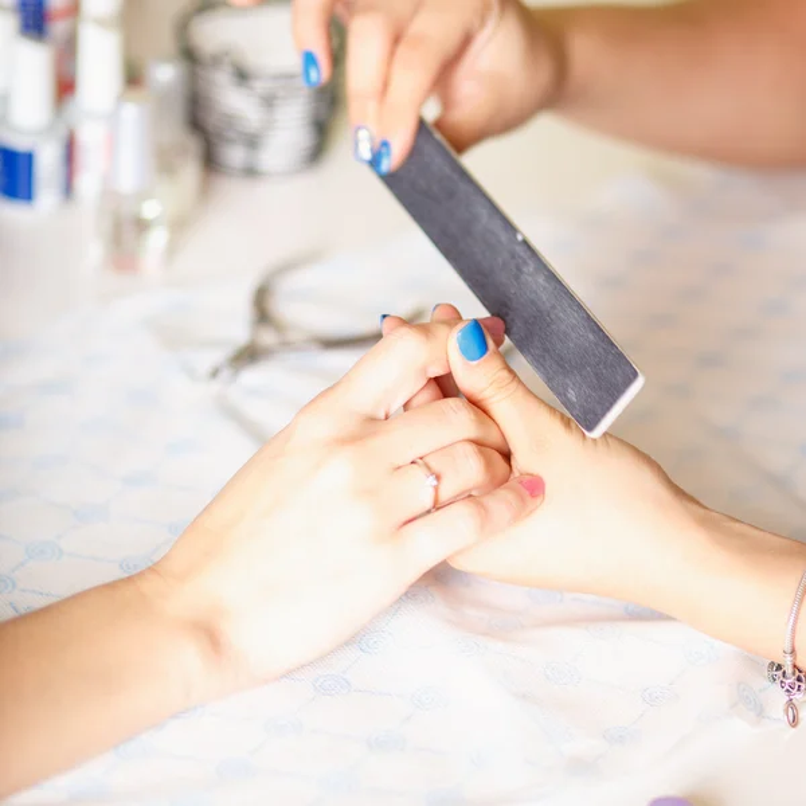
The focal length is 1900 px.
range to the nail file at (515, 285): 27.8 in
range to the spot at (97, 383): 32.4 in
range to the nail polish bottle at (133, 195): 37.1 in
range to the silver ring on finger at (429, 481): 27.1 in
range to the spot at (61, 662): 25.5 in
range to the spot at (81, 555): 28.7 in
